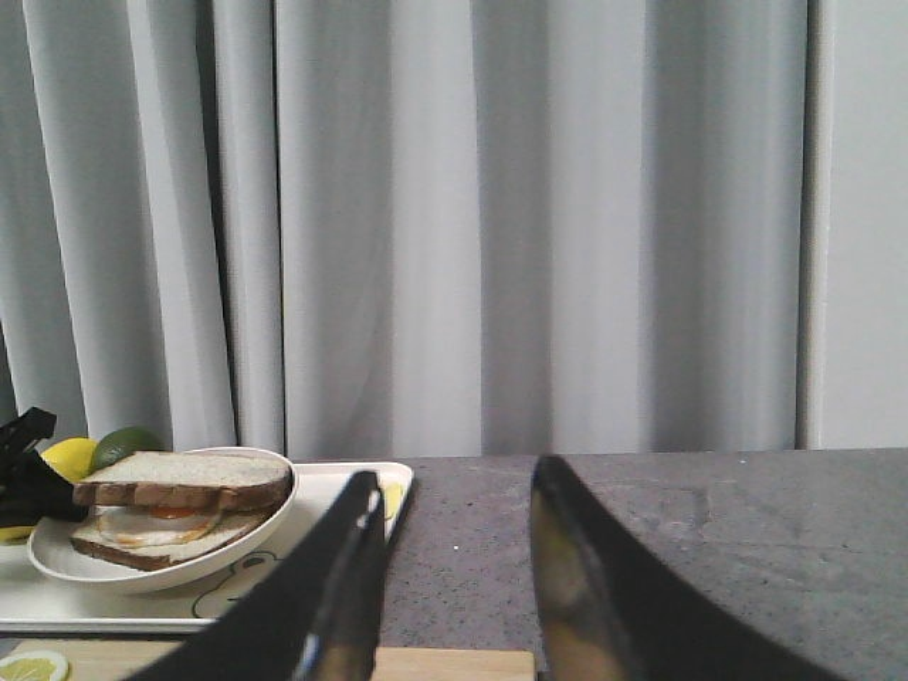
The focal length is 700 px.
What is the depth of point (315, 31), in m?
0.698
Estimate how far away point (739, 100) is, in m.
0.687
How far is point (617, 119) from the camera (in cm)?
69.6
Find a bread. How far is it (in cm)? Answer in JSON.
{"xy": [146, 478], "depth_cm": 53.0}
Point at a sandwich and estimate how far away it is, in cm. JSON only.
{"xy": [165, 507], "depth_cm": 52.5}
